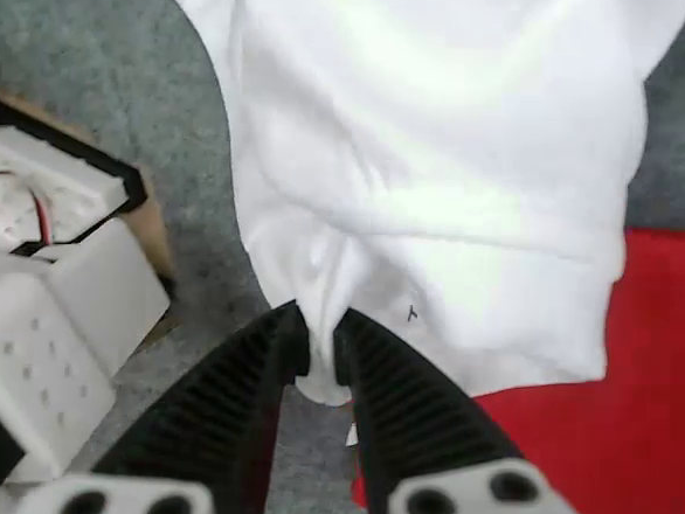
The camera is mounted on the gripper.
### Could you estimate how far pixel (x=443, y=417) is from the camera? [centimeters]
I'd say 9.3 cm.

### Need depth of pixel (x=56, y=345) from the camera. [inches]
The camera is 6.3 in from pixel (x=56, y=345).

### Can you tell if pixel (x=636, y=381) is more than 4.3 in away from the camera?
yes

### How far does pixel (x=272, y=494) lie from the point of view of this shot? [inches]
Pixel (x=272, y=494) sits about 12.0 in away.

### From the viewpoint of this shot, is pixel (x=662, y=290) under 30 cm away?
yes

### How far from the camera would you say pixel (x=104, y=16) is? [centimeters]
About 18.1 cm from the camera.

